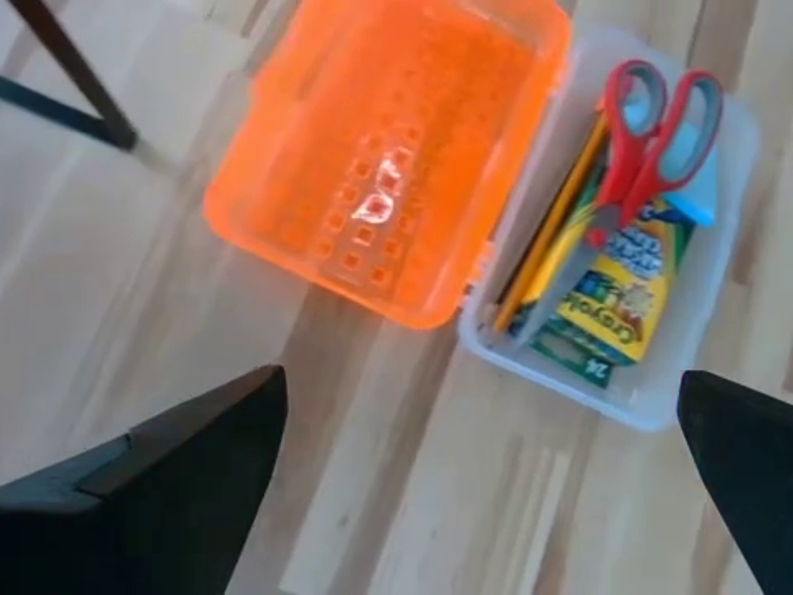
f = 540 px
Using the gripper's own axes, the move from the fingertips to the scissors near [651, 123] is 4.2in to the right, 1.9in up and 8.8in forward.
